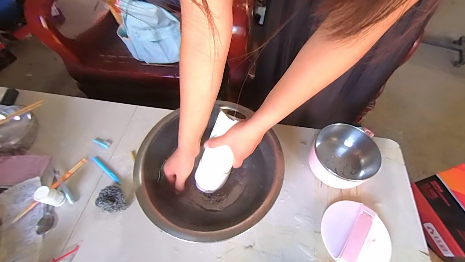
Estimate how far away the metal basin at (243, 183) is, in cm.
49.2
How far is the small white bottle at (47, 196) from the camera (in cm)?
49.7
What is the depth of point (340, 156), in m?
0.473
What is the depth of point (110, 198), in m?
0.495
